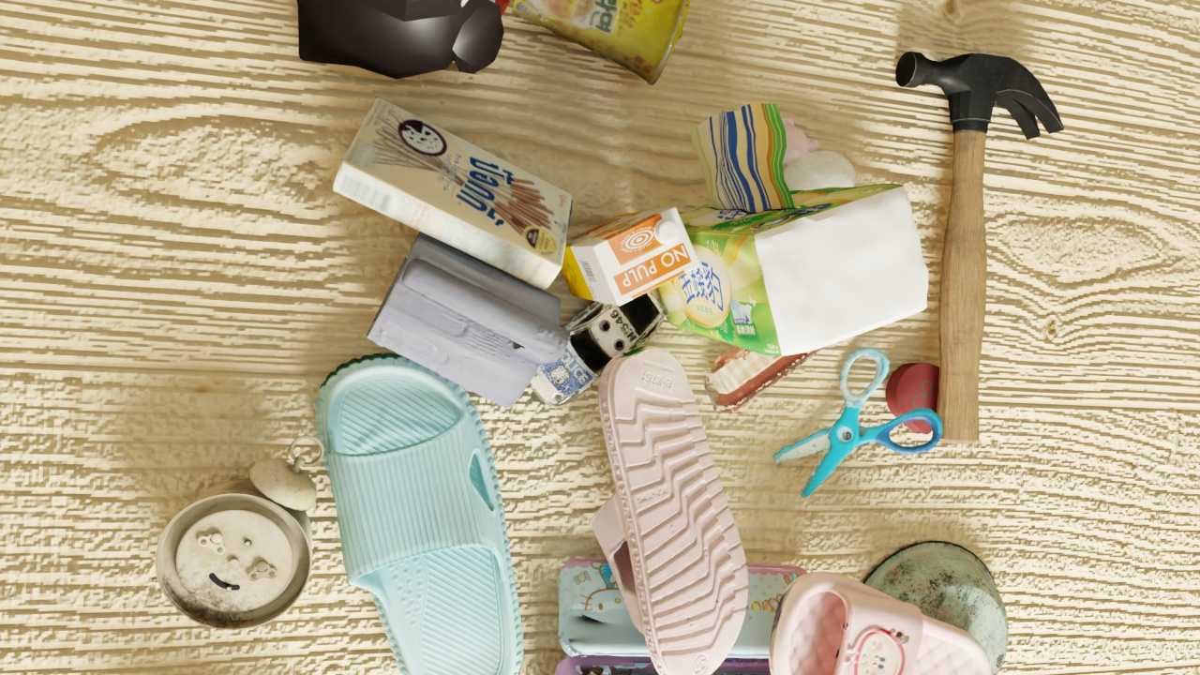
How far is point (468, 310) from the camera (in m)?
0.512
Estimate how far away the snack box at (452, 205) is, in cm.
56.7
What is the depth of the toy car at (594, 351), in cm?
62.0
